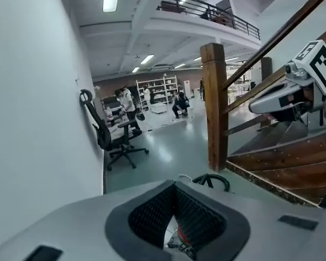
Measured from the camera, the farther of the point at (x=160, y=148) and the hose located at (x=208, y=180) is the point at (x=160, y=148).
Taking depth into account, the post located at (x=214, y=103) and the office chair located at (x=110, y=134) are four feet apart.
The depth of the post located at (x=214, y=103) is three feet.
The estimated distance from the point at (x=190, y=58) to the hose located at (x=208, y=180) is sixteen feet.
